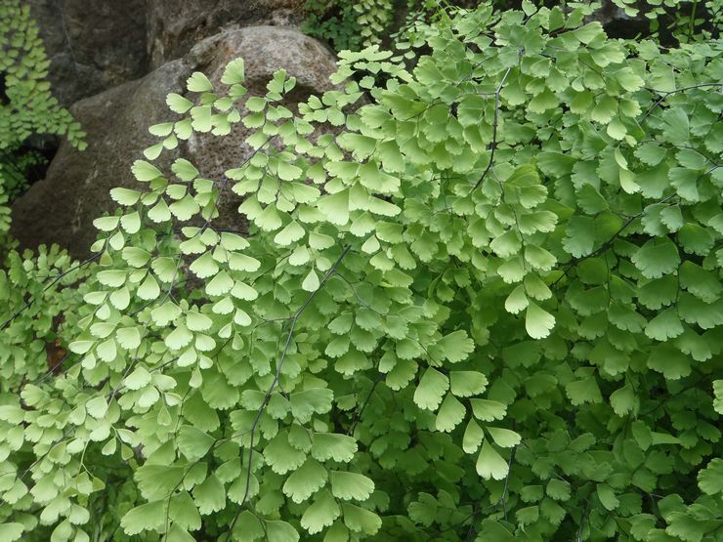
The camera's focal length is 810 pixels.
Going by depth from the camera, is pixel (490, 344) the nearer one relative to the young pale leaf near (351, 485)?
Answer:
nope
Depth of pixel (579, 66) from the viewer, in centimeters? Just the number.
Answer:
37.7
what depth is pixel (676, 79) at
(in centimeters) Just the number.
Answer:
41.6
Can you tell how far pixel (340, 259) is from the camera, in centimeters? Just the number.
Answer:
39.2
